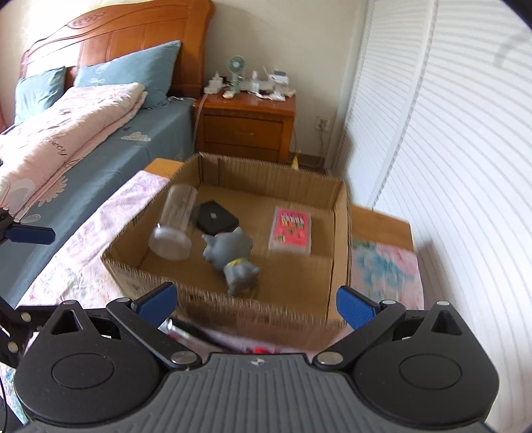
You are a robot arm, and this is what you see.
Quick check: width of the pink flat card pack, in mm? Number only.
56
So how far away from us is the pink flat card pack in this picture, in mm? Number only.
340
